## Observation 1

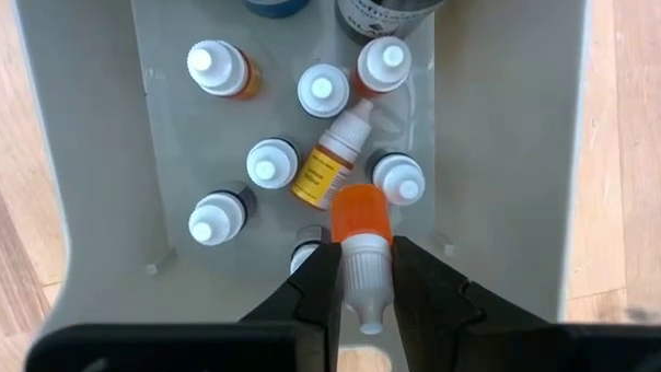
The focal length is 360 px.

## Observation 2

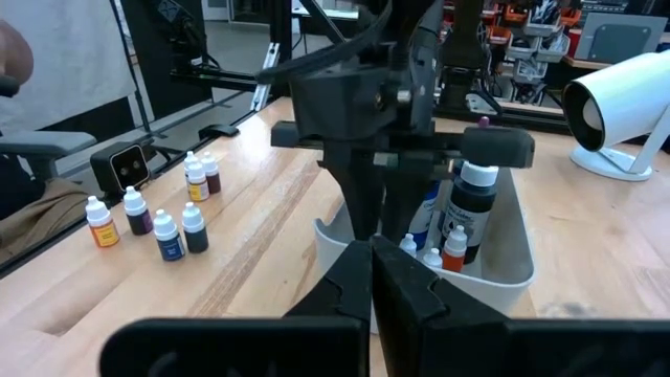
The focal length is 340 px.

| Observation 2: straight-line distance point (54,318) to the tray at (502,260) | 13.4 in |
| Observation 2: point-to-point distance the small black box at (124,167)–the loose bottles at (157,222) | 5.2 in |
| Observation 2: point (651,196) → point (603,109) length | 5.2 in |
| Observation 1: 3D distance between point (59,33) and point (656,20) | 8.9 in |
